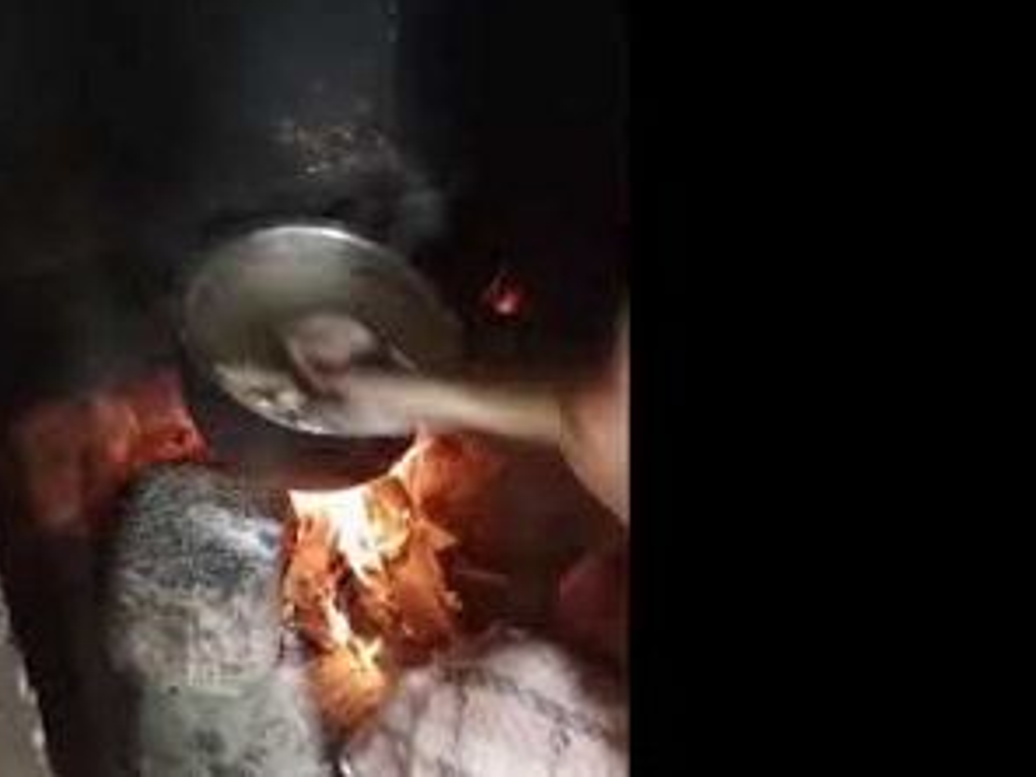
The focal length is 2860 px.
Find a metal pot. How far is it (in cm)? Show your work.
Pixel: (257, 323)
Opposite edges: (211, 446), (386, 250)
Span in pixels = √((386 - 211)² + (446 - 250)²) = 263 px
True span ≈ 26.0 cm
Depth = focal length · true span / span in pixels = 2860 · 26.0 / 263 = 282.7 cm
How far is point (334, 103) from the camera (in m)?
2.828
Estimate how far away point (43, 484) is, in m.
2.806
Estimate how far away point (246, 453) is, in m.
2.830
